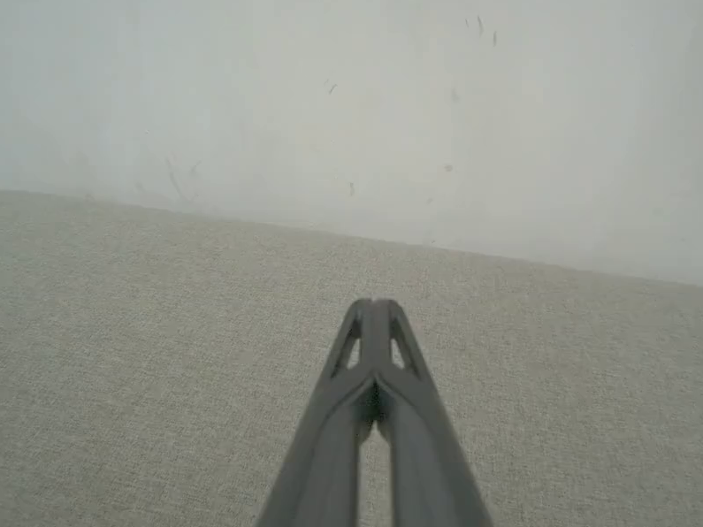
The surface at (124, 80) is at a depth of 21.9 inches.
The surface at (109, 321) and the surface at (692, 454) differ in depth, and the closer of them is the surface at (692, 454).
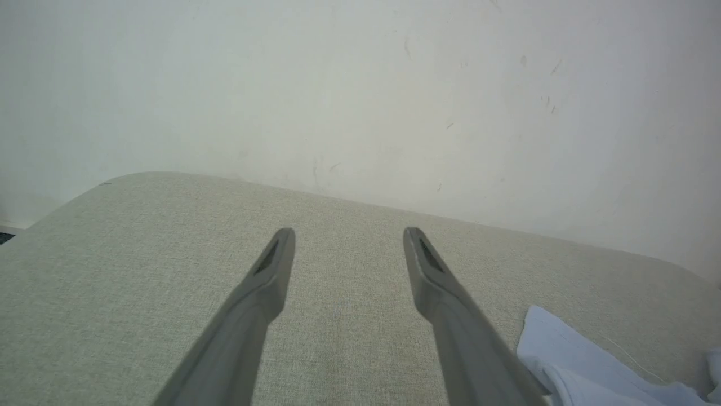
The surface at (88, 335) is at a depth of 7.2 inches.
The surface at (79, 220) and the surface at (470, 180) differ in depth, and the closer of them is the surface at (79, 220).
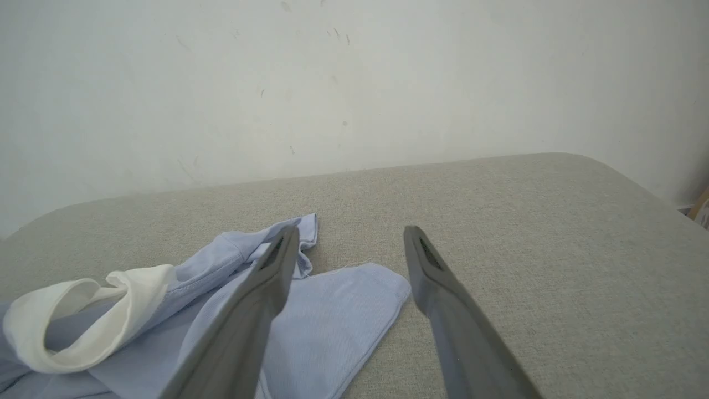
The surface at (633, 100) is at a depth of 20.9 inches.
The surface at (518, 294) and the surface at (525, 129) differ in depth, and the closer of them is the surface at (518, 294).
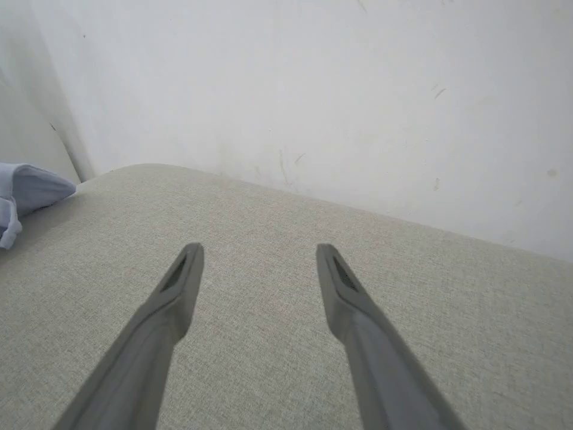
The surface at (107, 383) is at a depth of 2.1 inches.
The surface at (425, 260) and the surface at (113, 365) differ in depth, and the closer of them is the surface at (113, 365).
